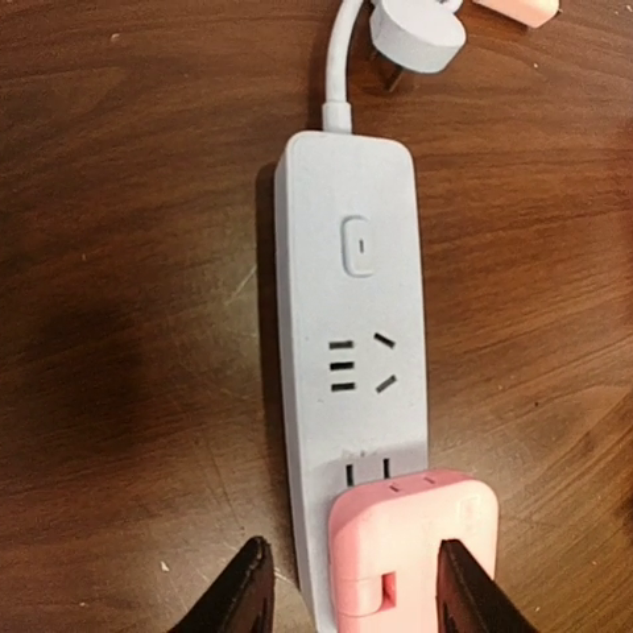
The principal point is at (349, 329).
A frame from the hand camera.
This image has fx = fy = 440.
Input: Tell me where the pink plug is, measured from the fingertips: x, y, z in centimeters, camera axes x right, y down, z forward.
Output: (1.8, 1.4, 3.1)
Input: Roughly where is the pale blue power strip relative to the camera, in centimeters? Use x right, y down, z forward for the axes and give x, y, z.
Output: (0.1, 0.1, 13.4)
